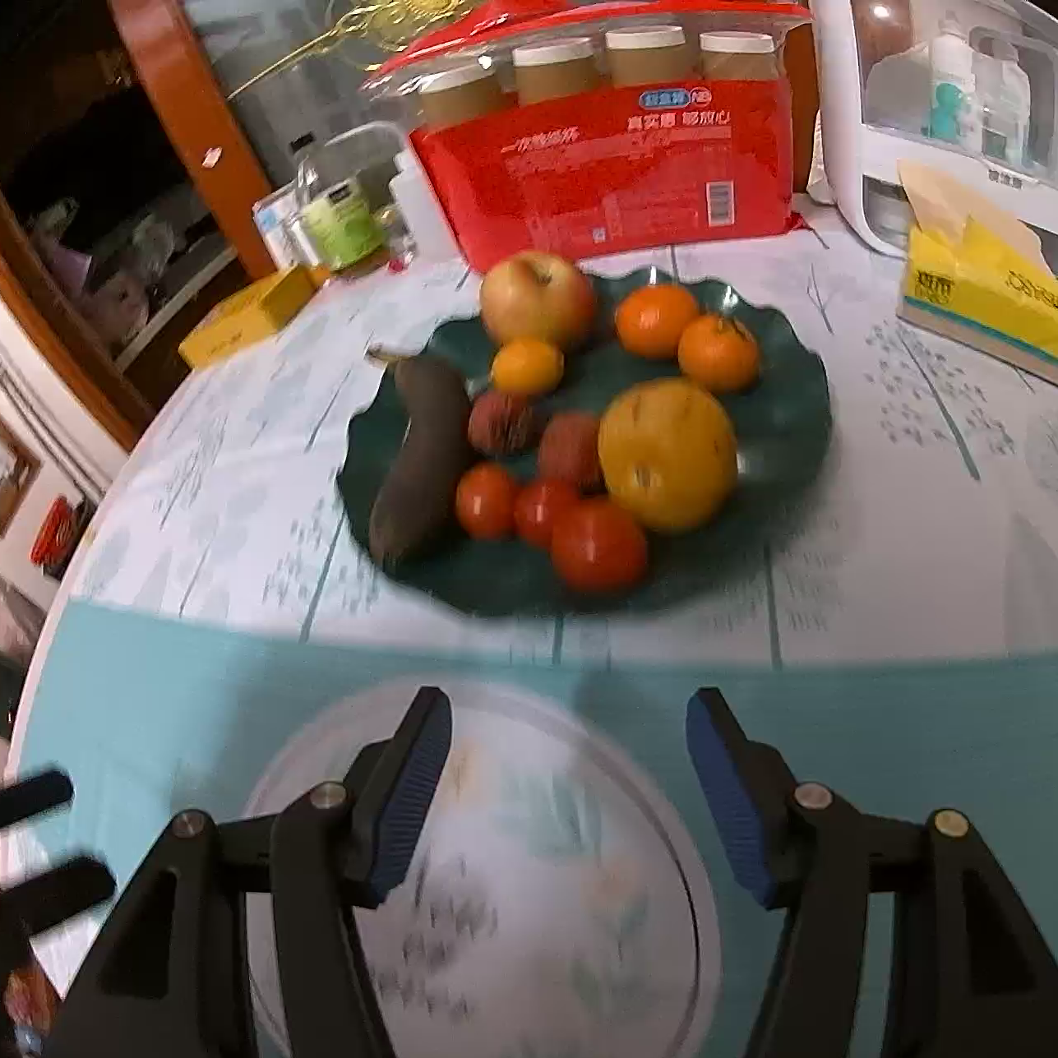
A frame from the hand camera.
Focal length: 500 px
Set the gripper width for the big yellow-orange round fruit: how wide is it in centimetres? A rough figure will do. 5 cm
Which one is less deep in the scene, the big yellow-orange round fruit or the dark overripe banana? the big yellow-orange round fruit
Teleop here, how wide is the large red tomato so I can set the jaws in centimetres? A rough figure will do. 3 cm
Calculate the distance from the dark green scalloped plate located at (788,410) to the large red tomato located at (597,544). Give it in centimetres. A rough figure will do. 11 cm
Nearer to camera: the red-yellow apple, or the dark green scalloped plate? the dark green scalloped plate
